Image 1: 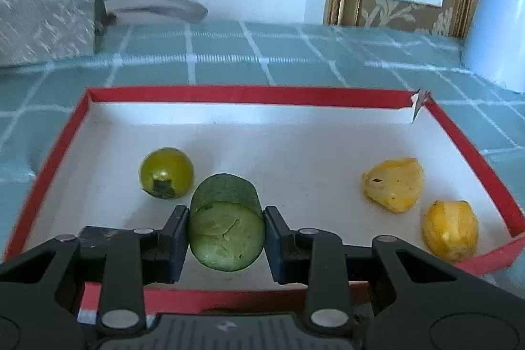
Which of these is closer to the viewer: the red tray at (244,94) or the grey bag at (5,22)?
the red tray

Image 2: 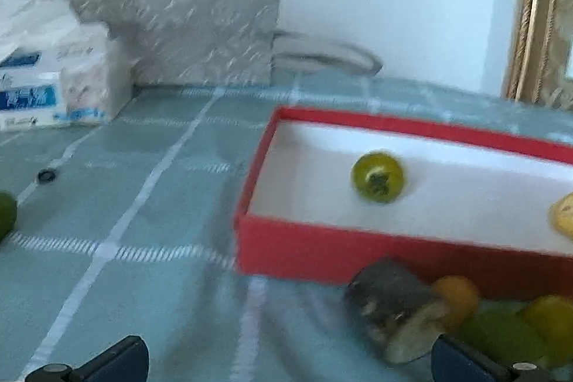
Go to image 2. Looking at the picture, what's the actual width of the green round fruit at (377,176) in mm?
about 36 mm

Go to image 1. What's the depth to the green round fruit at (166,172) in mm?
about 214 mm

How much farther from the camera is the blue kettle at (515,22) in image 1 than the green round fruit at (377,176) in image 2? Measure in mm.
144 mm

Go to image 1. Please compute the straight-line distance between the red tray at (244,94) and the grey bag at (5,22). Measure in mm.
about 323 mm

